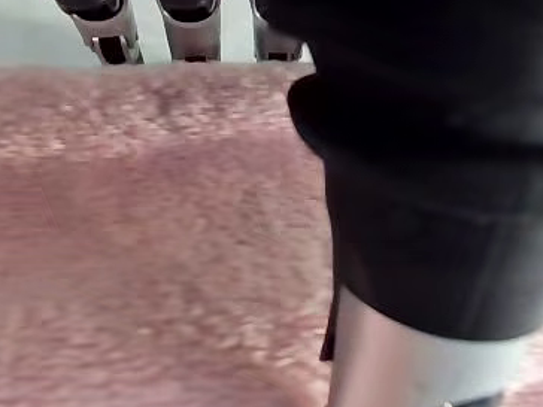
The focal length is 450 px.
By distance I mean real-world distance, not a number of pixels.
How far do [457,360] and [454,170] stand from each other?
0.032m

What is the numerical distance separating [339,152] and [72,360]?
0.072 metres

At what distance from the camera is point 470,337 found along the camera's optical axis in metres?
0.070

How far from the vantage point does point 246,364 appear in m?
0.098

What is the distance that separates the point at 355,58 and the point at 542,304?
0.149 ft

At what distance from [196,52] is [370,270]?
3.07 inches

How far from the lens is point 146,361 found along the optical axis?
9.6cm

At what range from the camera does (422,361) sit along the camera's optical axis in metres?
0.073

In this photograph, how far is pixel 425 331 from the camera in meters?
0.070

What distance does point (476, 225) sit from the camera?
0.060 meters

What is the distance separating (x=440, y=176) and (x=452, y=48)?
1.6 centimetres

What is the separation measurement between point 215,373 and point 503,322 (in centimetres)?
5.7

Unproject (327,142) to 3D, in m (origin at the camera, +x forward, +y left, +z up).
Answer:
(0.064, -0.008, 0.009)

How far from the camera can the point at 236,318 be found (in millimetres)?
98

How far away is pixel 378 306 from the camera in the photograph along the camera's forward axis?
0.073 m

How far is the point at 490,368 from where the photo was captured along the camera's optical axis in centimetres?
7.4

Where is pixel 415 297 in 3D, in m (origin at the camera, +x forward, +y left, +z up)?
(0.068, -0.021, -0.014)

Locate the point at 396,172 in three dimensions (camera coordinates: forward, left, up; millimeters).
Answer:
(59, -16, 4)
